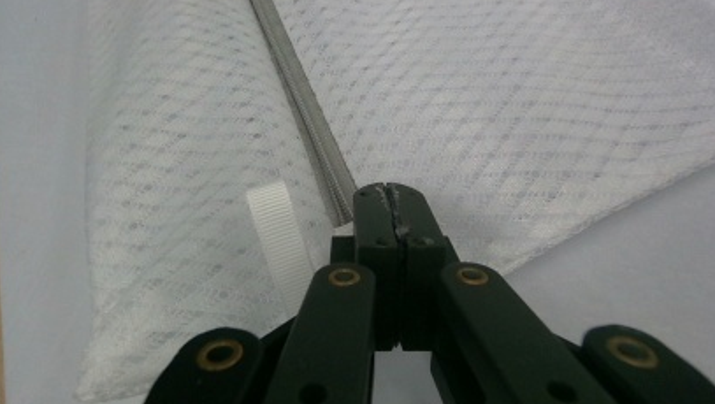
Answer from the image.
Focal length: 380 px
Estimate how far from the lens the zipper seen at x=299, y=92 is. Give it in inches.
Roughly 5.3 in
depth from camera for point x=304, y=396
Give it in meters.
Roughly 0.048 m
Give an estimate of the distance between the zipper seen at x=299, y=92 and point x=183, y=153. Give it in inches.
Roughly 1.7 in
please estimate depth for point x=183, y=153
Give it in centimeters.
Roughly 11.9 cm
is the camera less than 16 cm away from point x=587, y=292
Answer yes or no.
Yes
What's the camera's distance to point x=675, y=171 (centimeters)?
Roughly 10.4 cm
